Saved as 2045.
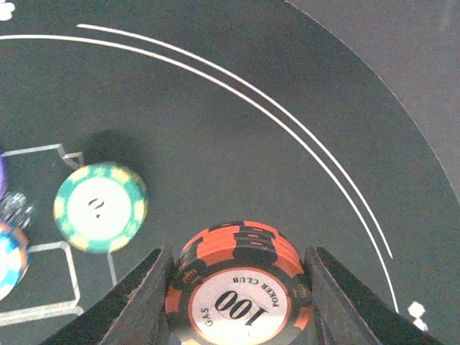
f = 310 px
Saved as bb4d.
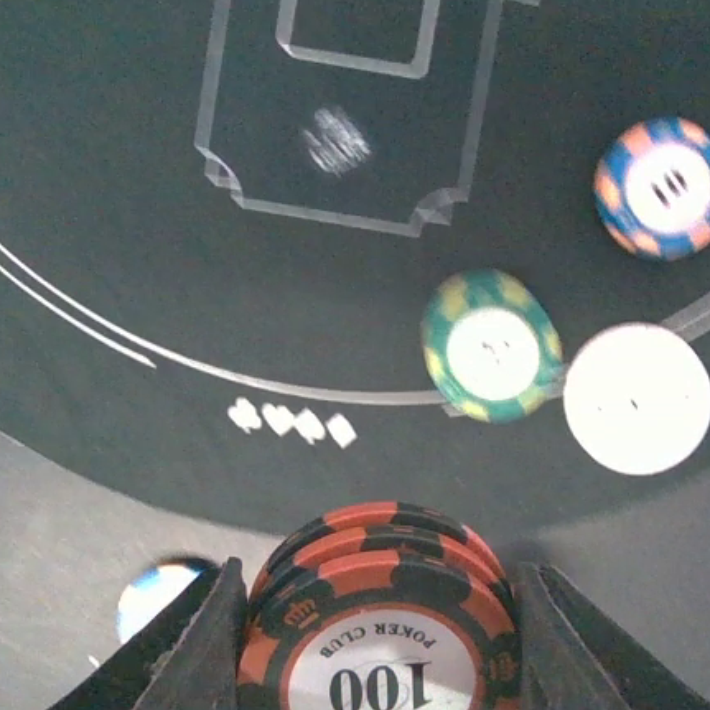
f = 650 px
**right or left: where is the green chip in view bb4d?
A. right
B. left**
A.

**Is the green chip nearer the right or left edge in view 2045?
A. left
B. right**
A.

